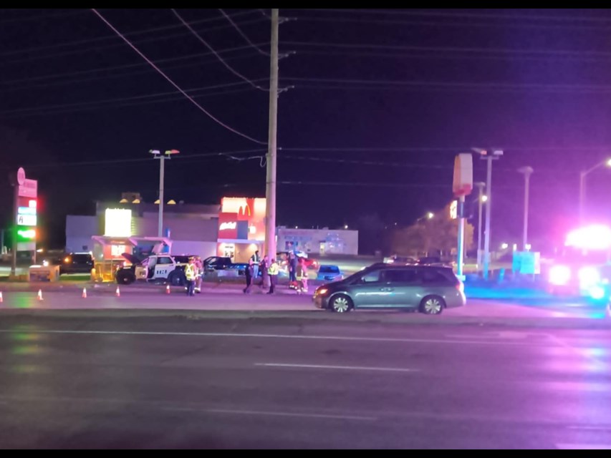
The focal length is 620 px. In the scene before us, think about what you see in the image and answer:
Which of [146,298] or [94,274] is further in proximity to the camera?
[94,274]

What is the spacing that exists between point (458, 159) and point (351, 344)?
1250 cm

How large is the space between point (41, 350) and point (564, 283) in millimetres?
20189

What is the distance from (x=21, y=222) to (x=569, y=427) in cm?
3190

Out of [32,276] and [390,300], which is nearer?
[390,300]

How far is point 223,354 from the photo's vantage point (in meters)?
11.4

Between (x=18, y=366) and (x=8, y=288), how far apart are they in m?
19.2

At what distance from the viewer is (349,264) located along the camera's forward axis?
64.3 metres

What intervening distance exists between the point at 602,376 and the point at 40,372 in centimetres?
869

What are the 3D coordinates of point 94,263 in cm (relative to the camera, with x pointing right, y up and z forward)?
(-1059, -175, 3136)

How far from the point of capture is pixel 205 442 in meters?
6.15

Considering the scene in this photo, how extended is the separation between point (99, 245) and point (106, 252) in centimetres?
109

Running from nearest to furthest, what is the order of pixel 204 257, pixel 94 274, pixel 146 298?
1. pixel 146 298
2. pixel 94 274
3. pixel 204 257

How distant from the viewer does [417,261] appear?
136 ft

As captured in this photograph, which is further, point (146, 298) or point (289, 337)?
point (146, 298)

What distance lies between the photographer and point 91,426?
21.8ft

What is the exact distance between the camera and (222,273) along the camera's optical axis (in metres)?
38.1

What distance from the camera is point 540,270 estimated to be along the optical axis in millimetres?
35226

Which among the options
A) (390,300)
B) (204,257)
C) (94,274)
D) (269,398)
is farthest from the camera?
(204,257)

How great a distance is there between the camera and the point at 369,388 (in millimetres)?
8659

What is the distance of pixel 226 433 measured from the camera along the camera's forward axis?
21.1ft

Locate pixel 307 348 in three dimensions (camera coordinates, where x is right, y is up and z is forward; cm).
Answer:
(4, -235, 1220)

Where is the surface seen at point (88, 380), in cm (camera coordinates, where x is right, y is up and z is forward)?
(-313, -218, 898)
